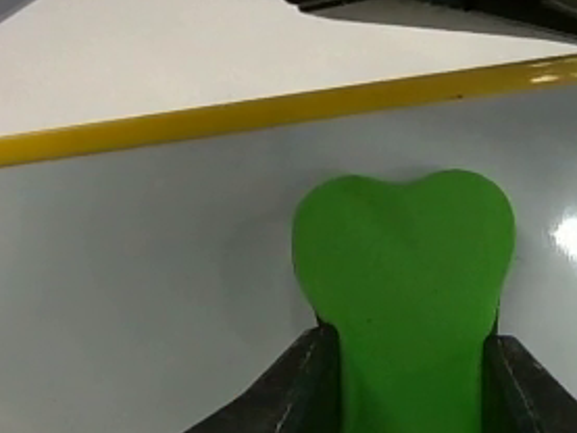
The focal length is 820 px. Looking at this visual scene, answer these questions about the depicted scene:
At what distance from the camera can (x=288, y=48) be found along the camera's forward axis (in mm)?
378

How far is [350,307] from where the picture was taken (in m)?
0.141

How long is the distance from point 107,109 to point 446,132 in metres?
0.250

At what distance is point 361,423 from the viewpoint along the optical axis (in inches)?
5.47

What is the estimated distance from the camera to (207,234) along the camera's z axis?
0.519ft

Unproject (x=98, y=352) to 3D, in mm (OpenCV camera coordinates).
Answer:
(-35, 26, 161)

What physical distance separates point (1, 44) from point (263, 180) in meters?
0.294

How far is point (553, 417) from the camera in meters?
0.095

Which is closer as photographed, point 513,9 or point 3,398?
point 513,9

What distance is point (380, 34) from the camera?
373 mm

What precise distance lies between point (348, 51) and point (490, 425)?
0.902ft

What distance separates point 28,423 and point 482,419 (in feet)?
0.287

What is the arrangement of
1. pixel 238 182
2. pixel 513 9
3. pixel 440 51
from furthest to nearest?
pixel 440 51, pixel 238 182, pixel 513 9

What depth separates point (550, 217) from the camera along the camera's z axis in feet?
0.492

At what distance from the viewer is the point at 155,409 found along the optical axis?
16.0 cm

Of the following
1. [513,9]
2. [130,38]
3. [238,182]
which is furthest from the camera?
[130,38]

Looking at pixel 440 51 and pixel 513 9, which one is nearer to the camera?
pixel 513 9

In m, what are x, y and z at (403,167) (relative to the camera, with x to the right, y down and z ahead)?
(0.022, -0.009, 0.152)

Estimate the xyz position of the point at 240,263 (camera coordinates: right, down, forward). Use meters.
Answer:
(-0.009, 0.009, 0.158)

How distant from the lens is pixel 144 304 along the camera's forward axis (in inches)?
6.29

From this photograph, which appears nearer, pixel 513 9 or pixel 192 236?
pixel 513 9

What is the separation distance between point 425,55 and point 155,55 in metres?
0.124
